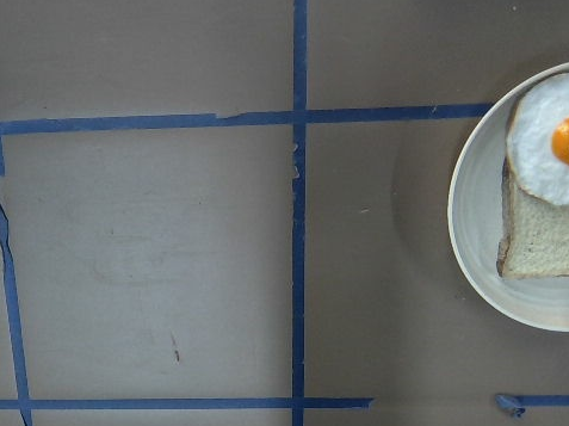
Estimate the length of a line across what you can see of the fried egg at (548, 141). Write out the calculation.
Physical span ≈ 8.7 cm
Opposite edges: (548, 78), (548, 201)
Span in pixels = 201 - 78 = 123 px
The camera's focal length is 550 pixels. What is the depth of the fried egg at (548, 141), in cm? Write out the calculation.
Distance = focal length · physical span / span in pixels = 550 · 8.7 / 123 = 38.9 cm
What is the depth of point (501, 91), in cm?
41.5
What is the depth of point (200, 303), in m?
0.467
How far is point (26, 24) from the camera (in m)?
0.426
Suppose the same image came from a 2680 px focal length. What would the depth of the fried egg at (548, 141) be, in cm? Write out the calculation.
Distance = focal length · physical span / span in pixels = 2680 · 8.7 / 123 = 189.6 cm
